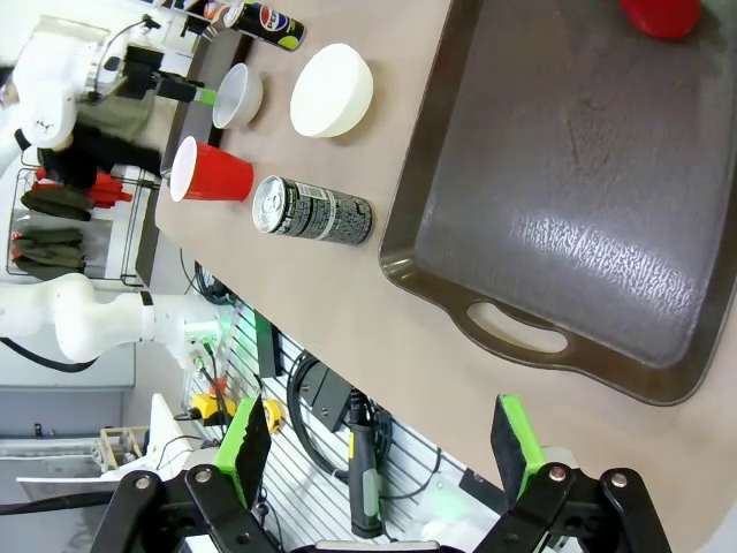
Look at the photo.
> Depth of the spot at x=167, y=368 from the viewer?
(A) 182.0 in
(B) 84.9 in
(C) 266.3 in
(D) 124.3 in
(D)
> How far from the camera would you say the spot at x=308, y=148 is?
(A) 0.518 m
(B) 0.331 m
(A)
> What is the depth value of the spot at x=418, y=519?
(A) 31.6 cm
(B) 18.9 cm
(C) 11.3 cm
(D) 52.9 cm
(D)
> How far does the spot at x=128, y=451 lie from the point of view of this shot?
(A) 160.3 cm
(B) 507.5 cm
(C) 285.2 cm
(C)
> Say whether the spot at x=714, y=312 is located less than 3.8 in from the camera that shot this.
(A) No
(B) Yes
(A)
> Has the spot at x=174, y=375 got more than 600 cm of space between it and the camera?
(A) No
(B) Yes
(A)
